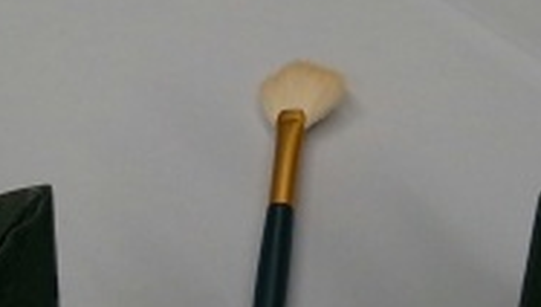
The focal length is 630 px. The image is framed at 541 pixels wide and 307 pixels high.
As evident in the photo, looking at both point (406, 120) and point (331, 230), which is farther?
point (406, 120)

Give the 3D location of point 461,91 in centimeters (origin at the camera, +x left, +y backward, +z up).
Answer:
(-6.0, -20.3, 1.9)

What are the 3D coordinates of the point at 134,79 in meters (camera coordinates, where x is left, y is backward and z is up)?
(0.045, -0.207, 0.024)

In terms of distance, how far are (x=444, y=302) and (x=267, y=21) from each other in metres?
0.115

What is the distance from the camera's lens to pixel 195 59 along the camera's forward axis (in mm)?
213

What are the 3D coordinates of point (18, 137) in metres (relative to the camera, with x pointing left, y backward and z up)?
(0.079, -0.192, 0.005)

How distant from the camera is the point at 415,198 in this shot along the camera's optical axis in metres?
0.177

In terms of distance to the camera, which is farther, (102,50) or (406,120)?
(102,50)

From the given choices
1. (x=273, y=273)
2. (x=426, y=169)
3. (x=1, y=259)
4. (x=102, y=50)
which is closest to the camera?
(x=1, y=259)

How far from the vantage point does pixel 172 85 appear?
0.674ft

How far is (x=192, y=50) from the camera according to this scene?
8.48 inches

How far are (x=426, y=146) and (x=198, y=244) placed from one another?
74 mm

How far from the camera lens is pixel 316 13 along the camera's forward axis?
0.745 feet

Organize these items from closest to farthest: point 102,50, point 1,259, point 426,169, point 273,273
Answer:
point 1,259 → point 273,273 → point 426,169 → point 102,50

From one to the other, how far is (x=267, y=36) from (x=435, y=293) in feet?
0.347

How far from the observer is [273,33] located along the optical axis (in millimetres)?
221

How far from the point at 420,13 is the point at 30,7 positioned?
0.143 m

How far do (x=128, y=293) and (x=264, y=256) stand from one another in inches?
1.42

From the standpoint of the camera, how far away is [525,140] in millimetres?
191

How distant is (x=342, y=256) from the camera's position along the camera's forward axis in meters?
0.166

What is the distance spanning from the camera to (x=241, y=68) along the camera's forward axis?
210 millimetres

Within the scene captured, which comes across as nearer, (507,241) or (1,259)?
(1,259)

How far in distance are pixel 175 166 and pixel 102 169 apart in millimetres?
21
